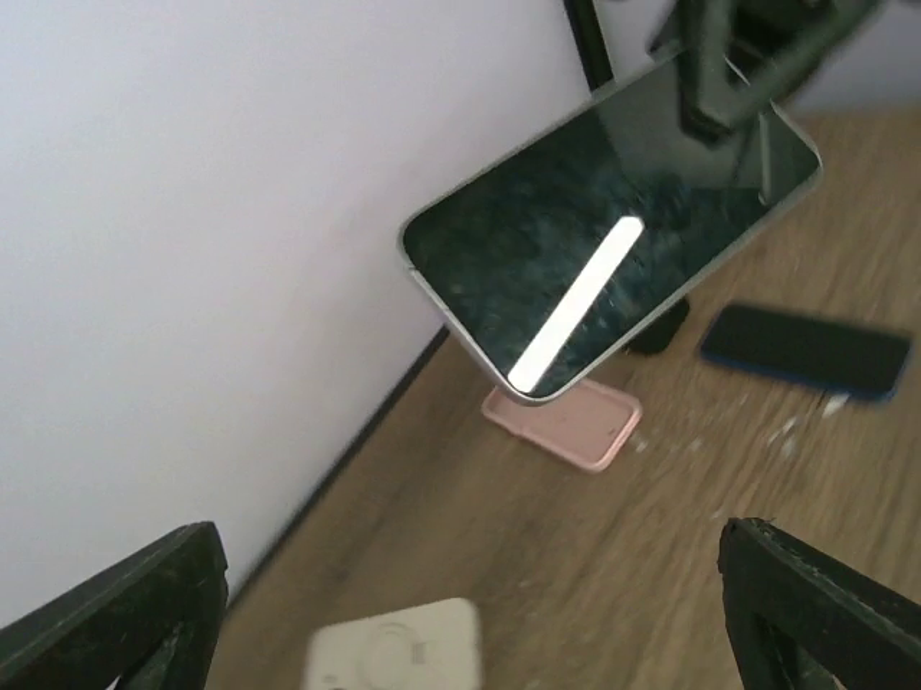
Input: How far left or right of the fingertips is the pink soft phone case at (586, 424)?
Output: Right by 10.9 cm.
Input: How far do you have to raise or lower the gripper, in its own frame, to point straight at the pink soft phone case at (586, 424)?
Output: Down by 20.8 cm.
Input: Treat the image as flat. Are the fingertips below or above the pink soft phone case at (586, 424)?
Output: Below.
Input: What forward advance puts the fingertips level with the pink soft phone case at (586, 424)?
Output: 36.8 cm.
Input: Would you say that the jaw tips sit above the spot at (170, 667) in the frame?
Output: Yes.
